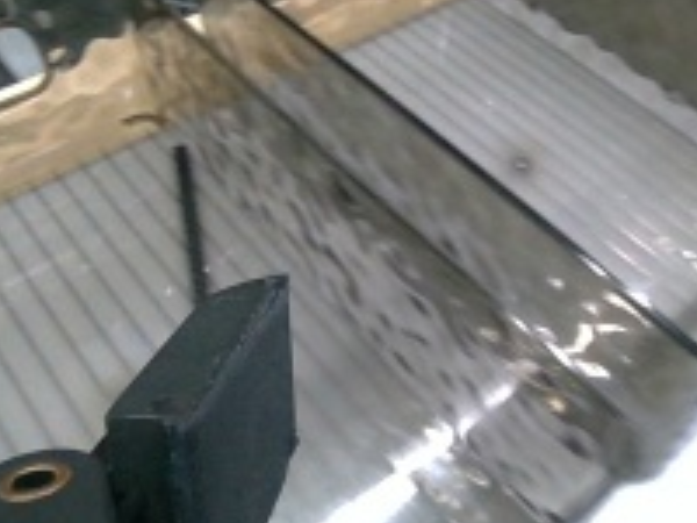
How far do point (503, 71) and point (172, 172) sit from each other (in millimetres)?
161

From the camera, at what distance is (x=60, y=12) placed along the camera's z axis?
0.976 ft

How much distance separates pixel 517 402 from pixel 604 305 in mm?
36

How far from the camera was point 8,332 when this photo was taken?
0.909 feet

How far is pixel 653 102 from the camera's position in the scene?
13.43 inches

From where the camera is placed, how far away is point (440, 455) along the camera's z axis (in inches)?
9.34

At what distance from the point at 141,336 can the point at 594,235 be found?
0.17m

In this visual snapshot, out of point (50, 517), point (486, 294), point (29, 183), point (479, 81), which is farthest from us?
point (479, 81)

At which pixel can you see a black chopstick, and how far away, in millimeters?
[189,221], 303 millimeters

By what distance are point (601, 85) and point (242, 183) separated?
17.8 cm

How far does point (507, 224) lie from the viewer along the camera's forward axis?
8.35 inches

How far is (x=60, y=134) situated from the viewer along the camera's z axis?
325 millimetres

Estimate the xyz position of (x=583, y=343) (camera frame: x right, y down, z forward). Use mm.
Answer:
(66, 23, 205)

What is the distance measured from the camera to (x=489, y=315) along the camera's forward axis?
188mm

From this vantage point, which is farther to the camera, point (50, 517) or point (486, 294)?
point (486, 294)

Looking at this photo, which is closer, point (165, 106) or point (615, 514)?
point (615, 514)

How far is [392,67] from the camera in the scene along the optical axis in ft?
1.21

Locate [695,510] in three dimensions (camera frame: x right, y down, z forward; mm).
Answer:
(108, 78, 222)
